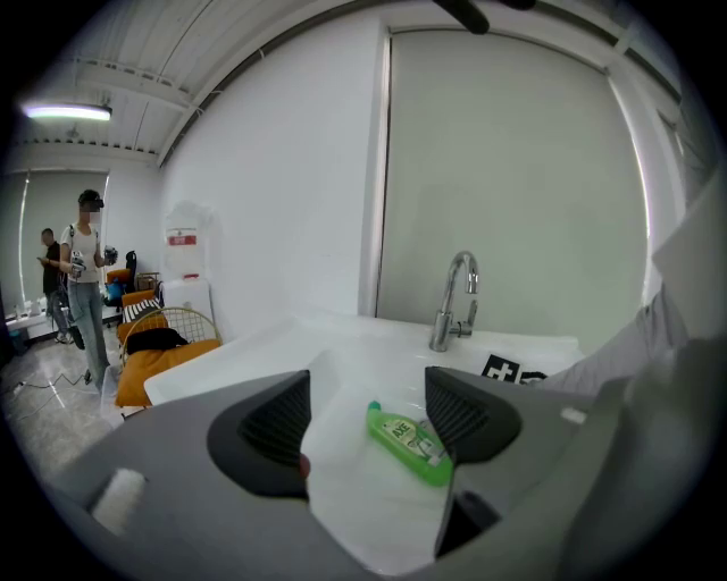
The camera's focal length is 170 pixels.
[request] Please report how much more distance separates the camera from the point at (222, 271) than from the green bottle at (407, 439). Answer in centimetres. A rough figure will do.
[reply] 56 centimetres
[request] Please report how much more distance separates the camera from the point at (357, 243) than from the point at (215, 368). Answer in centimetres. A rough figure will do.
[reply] 26 centimetres
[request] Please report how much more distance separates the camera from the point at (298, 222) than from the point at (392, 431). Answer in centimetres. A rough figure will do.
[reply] 31 centimetres
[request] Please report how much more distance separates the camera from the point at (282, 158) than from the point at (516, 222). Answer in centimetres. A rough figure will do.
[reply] 9 centimetres
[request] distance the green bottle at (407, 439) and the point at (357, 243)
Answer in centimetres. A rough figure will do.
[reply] 51 centimetres
